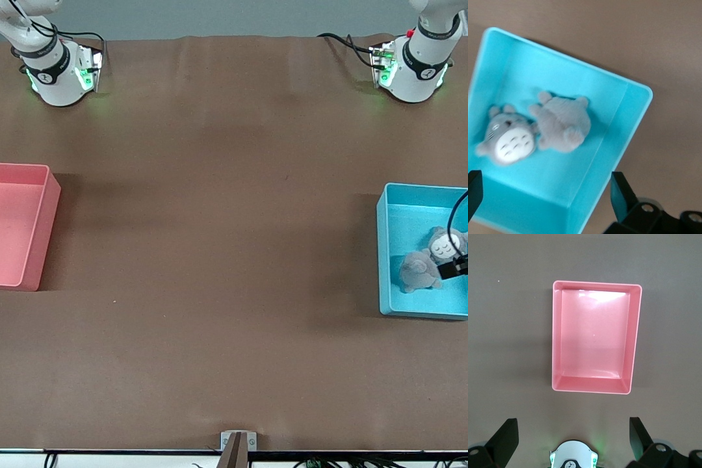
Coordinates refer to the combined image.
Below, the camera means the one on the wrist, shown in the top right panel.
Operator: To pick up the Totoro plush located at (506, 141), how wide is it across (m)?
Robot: 0.088 meters
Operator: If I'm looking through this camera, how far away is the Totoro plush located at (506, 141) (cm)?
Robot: 36.7 centimeters
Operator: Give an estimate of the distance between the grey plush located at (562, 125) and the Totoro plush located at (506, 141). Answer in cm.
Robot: 9.9 centimeters
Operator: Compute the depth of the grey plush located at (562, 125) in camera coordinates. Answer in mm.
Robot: 350 millimeters
